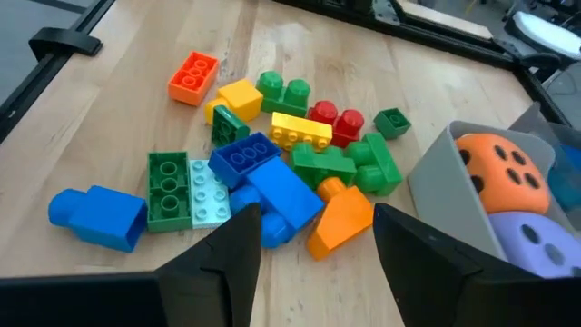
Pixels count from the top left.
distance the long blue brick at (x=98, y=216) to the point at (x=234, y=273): 176mm.
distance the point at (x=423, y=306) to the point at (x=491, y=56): 682mm.
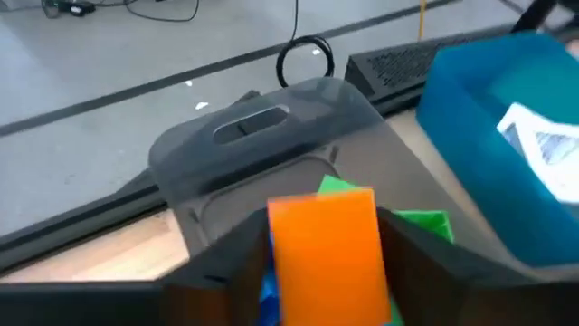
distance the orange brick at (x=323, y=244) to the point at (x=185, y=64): 1720mm.
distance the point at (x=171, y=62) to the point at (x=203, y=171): 1615mm.
